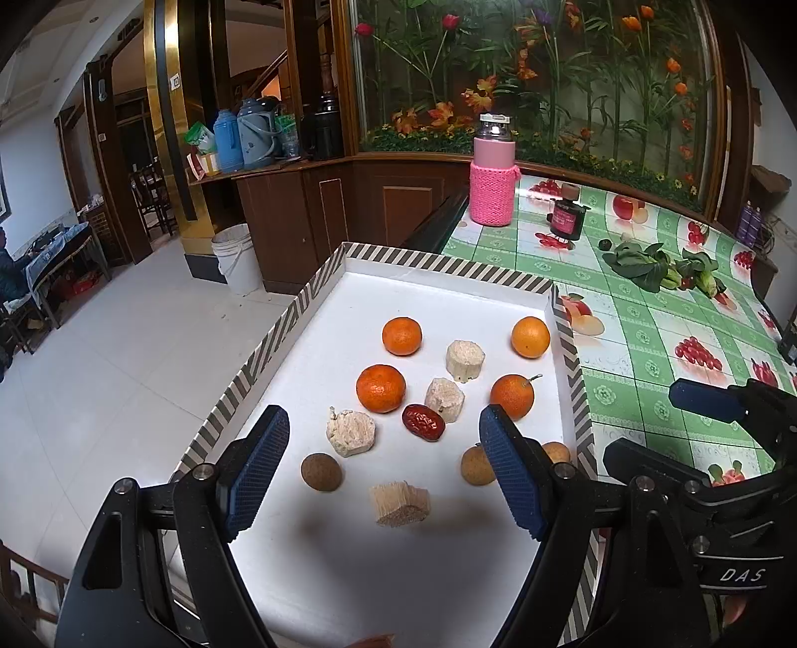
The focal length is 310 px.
[request] How wide does the red date measure?
[reply] Around 1.9 cm.
[request] Along whichever side is longest, how long is the red date?
[reply] Around 2.7 cm.
[request] Let me know whether the largest orange seen at x=380, y=383 exceeds 5 cm in width.
[reply] No.
[request] What's the camera depth reading for the largest orange seen at x=380, y=383?
[reply] Around 19.0 cm.
[request] Camera-to-red date range?
[reply] Around 18.1 cm.
[request] Checking: how far is the white tray from my camera right now?
[reply] Around 12.0 cm.
